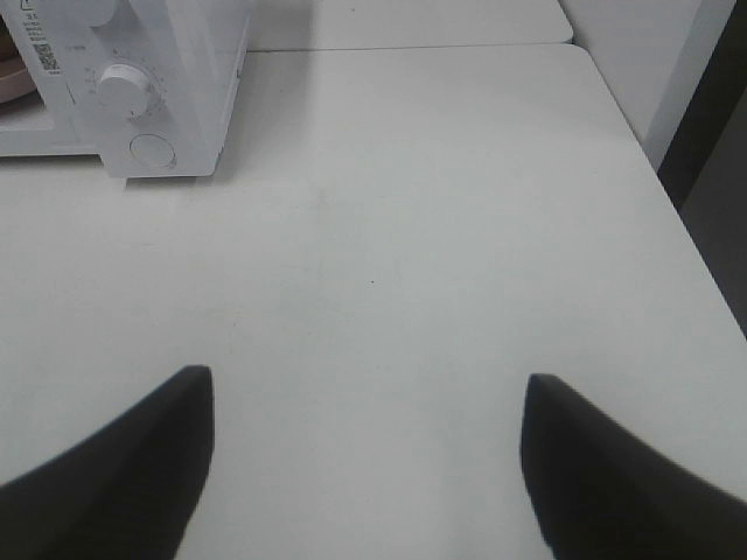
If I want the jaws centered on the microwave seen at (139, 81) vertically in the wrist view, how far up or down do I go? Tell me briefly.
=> 40 millimetres up.
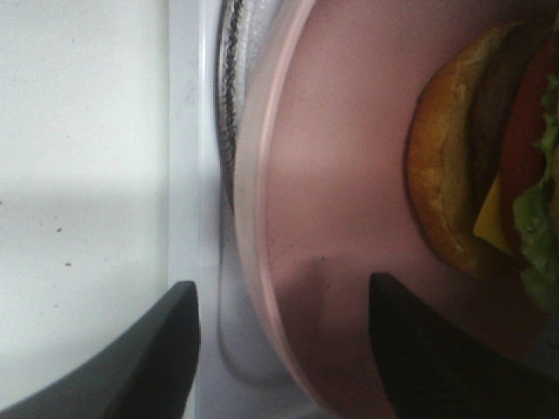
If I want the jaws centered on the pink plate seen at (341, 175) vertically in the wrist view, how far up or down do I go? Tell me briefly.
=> 19 millimetres up.
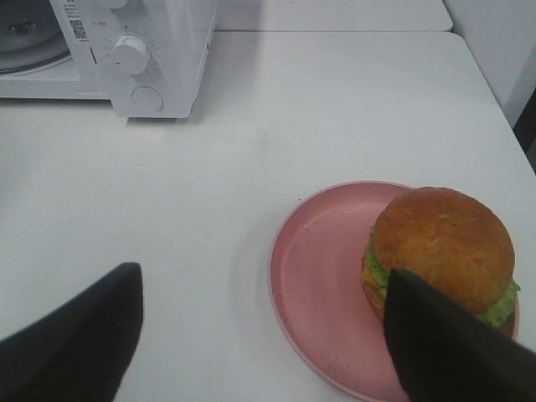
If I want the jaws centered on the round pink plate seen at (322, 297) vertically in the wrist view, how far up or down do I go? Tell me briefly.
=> 153 millimetres down.
